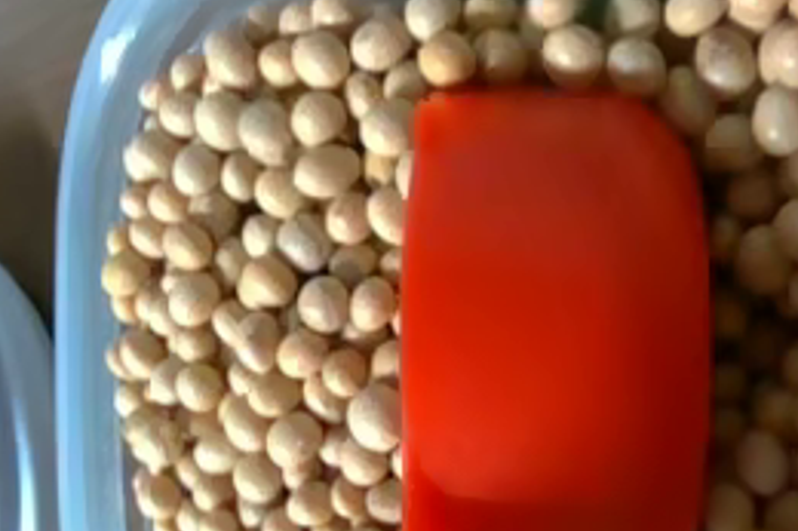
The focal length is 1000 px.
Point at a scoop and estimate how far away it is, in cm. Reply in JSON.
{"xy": [557, 247], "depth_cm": 9.5}
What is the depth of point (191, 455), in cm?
14.1
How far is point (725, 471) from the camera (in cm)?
10.5
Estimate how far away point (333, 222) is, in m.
0.126
